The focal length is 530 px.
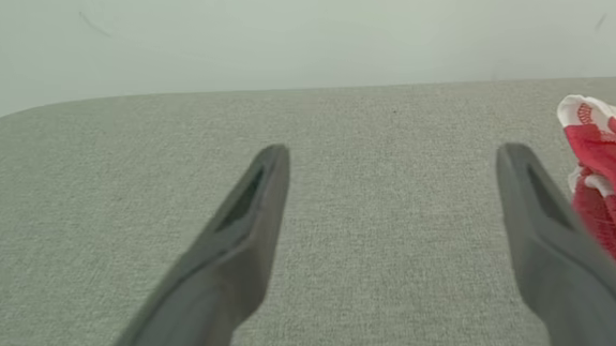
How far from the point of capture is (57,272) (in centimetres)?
28.0

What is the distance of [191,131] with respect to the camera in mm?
384

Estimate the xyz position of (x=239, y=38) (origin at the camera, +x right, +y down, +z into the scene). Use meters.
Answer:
(-0.074, -0.146, 0.569)

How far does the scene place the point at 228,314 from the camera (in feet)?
0.278

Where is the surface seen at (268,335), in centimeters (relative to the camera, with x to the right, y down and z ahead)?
(-1.5, 6.6, 23.0)

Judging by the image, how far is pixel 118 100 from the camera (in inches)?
18.29

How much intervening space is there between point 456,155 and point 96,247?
8.01 inches

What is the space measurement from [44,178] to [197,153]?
0.095 metres

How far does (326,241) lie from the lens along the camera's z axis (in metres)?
0.266

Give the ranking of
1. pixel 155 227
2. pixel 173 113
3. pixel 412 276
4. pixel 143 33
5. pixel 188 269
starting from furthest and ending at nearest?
pixel 143 33, pixel 173 113, pixel 155 227, pixel 412 276, pixel 188 269

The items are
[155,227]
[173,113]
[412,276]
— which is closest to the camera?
[412,276]

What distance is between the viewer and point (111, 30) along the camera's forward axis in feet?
1.897

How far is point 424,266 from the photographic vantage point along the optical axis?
0.244m

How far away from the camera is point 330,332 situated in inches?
8.87

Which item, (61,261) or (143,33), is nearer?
(61,261)

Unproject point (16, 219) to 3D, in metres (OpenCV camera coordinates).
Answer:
(-0.163, 0.025, 0.325)

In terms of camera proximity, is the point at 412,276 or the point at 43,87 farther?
the point at 43,87

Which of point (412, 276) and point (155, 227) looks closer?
point (412, 276)

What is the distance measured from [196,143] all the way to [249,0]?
9.45 inches

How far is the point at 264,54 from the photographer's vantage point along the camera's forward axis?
0.578m

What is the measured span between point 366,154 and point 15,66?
46.9 cm

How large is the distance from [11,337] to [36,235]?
0.226 ft

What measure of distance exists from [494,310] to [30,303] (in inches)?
8.24
